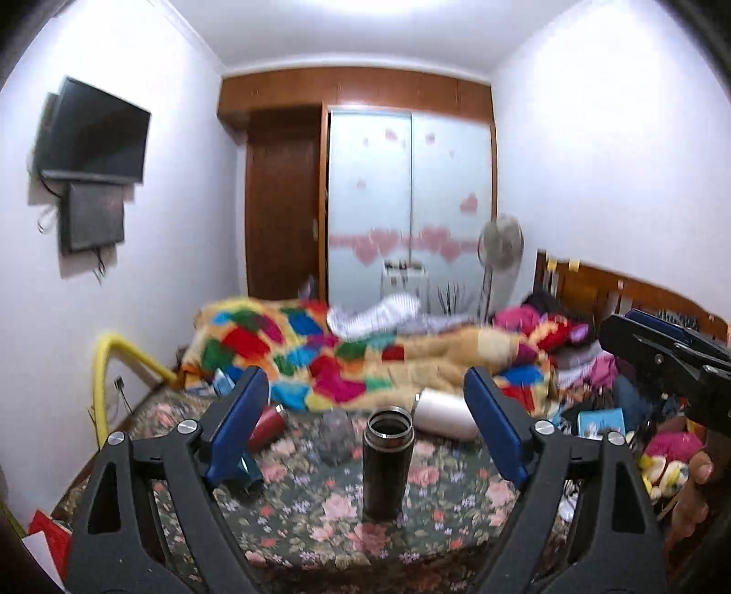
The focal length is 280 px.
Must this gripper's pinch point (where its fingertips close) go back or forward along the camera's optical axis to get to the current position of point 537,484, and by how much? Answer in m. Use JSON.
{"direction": "back", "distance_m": 0.079}

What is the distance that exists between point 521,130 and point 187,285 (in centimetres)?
278.1

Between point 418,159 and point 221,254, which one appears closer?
point 418,159

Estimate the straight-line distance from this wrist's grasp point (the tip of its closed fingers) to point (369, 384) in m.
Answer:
0.750

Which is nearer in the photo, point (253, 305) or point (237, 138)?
point (253, 305)

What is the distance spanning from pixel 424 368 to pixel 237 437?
831 mm

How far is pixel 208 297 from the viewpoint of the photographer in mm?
2122

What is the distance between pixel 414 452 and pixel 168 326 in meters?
1.724

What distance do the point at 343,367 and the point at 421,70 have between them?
2506 millimetres

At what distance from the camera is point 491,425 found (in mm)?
92

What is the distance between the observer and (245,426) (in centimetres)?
9.2

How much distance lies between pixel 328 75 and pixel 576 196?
6.962 ft

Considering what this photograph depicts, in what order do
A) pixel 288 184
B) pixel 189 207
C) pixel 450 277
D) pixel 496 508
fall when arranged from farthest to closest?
pixel 288 184 > pixel 450 277 > pixel 189 207 > pixel 496 508

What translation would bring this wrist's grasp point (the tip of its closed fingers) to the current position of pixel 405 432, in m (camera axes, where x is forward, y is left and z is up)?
(0.150, -0.043, -0.116)

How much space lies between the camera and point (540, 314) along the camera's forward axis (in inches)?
51.23

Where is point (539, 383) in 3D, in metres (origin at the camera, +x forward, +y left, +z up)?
(0.757, -0.562, -0.289)

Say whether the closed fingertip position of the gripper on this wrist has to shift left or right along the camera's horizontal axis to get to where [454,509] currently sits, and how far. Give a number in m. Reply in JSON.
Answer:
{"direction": "right", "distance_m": 0.140}

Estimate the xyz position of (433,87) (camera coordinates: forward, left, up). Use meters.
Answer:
(1.934, -0.589, 1.833)

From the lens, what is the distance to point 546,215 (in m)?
1.534

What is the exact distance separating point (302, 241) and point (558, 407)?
8.567ft

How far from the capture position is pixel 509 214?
6.695ft

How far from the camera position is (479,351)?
0.843 meters

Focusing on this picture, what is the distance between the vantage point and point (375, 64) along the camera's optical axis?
1850 mm

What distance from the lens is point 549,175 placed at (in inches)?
56.23

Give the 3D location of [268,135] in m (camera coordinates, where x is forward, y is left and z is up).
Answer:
(2.512, 1.036, 1.691)

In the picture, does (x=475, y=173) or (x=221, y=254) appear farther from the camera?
(x=221, y=254)

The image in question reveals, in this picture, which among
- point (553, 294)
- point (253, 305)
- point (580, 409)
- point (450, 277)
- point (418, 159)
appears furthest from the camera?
point (450, 277)
